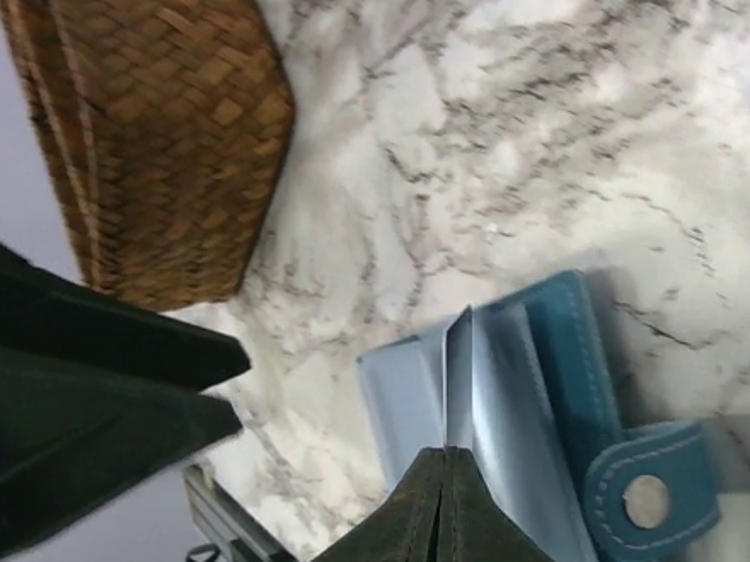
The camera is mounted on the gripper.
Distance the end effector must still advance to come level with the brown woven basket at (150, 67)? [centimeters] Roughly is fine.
18
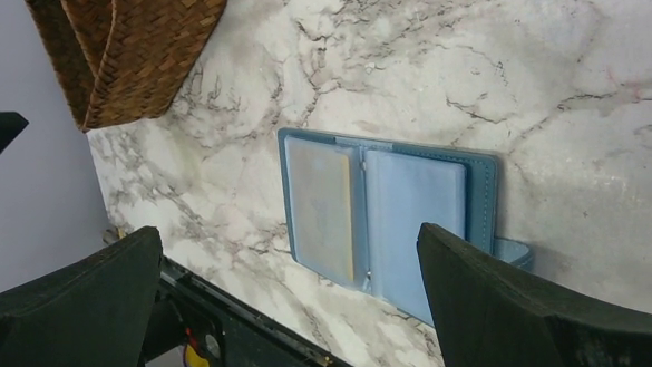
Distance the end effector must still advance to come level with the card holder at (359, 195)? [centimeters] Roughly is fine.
8
